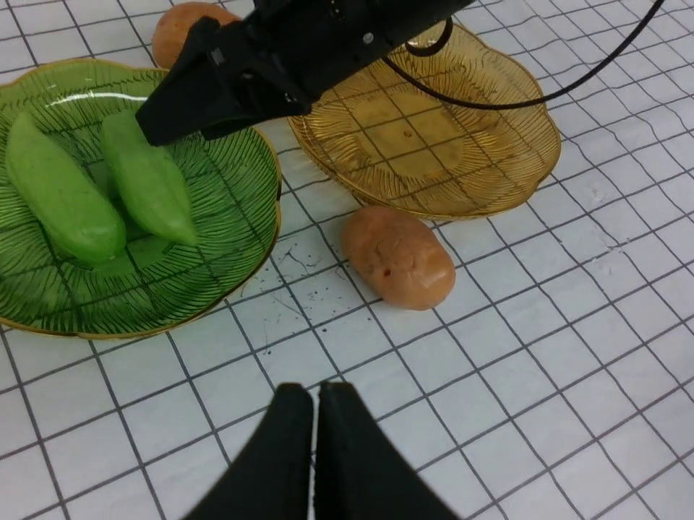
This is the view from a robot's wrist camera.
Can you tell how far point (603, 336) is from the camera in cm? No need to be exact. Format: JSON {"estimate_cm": 53}
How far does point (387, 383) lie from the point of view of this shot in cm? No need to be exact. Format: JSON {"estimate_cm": 46}
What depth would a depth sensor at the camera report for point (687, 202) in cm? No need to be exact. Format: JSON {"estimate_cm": 64}
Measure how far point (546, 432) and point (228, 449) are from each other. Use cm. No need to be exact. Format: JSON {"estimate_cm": 22}
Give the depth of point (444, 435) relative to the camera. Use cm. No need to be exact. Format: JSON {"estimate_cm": 45}
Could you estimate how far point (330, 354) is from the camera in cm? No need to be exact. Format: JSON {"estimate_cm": 46}
